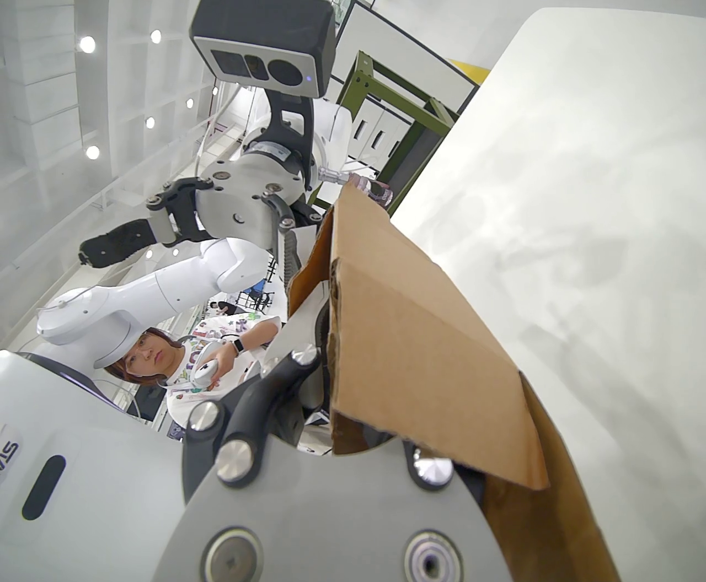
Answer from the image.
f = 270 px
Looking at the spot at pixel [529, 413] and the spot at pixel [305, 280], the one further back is the spot at pixel [305, 280].
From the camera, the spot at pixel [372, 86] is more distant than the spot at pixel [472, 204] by 12.0 in.
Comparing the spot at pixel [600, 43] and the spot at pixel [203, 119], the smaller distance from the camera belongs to the spot at pixel [600, 43].
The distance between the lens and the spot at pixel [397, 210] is 21.8 in.
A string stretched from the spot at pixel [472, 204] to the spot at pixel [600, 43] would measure 8.1 in.
